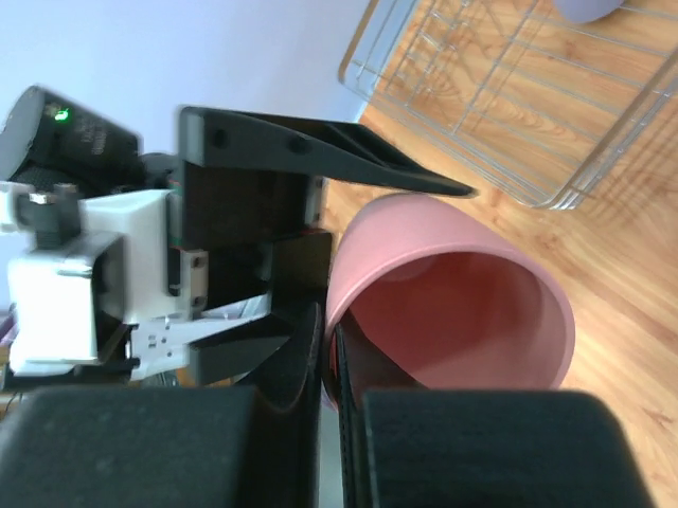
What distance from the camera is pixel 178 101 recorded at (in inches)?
25.23

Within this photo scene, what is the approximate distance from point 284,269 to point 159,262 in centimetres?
6.4

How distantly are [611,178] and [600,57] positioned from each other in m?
0.138

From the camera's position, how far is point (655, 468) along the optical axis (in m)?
0.371

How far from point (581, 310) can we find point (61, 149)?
473 mm

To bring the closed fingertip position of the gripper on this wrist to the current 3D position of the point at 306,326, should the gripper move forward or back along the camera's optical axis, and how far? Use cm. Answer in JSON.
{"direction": "back", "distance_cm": 3.9}

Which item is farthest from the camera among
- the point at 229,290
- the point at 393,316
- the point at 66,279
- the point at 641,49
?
the point at 641,49

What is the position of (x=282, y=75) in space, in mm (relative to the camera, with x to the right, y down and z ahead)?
(-88, -299, 693)

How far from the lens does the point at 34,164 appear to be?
187mm

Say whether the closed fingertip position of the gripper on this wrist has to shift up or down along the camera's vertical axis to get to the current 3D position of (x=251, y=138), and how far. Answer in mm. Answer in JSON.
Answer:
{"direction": "up", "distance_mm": 66}

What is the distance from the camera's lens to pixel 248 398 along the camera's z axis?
3.4 centimetres

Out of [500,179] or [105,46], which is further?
[105,46]

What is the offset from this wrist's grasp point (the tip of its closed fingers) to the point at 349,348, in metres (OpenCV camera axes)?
(0.004, 0.002, -0.054)

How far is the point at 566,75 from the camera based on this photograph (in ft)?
1.537

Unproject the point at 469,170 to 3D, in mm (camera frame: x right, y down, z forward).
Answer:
(183, -110, 554)

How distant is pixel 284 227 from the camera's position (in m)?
0.215

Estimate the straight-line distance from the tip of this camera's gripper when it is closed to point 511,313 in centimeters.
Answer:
6.9

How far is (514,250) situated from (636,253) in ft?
1.249

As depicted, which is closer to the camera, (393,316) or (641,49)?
(393,316)

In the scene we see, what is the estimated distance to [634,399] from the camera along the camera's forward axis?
38.8 centimetres

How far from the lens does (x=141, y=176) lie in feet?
0.736

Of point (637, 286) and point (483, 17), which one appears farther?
point (483, 17)

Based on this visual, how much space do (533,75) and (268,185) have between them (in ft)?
1.475

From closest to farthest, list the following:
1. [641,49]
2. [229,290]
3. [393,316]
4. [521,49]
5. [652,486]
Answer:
[393,316]
[229,290]
[652,486]
[641,49]
[521,49]

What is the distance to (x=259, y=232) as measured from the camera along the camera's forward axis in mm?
202

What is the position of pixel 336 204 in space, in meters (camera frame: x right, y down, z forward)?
(0.004, -0.089, 0.769)
